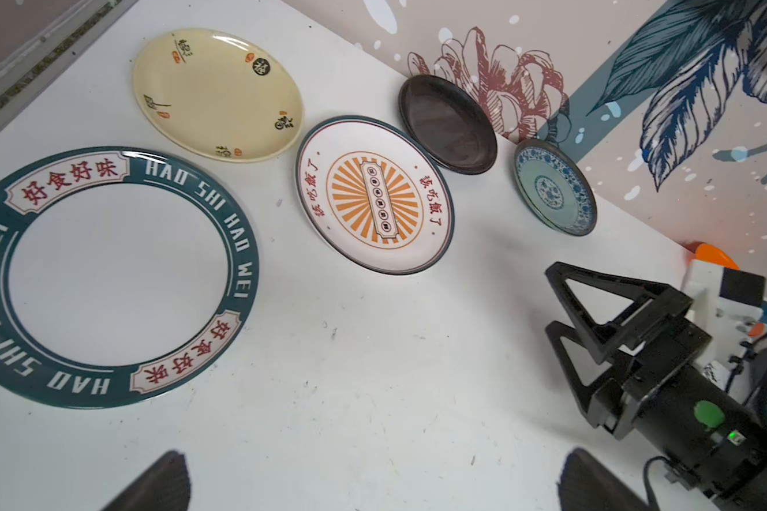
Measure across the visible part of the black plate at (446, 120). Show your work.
Actual size: about 14.9 cm
Opposite edges: (406, 80), (489, 167)
Size in pixels = sqrt((489 - 406)^2 + (167 - 80)^2) = 120 px
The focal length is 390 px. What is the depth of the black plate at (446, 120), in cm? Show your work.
Depth = focal length * actual size / size in pixels = 390 * 14.9 / 120 = 48.4 cm
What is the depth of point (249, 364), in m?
0.291
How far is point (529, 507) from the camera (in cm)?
34.0
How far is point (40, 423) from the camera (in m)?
0.228
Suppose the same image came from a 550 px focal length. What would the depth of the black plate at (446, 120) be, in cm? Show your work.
Depth = focal length * actual size / size in pixels = 550 * 14.9 / 120 = 68.3 cm
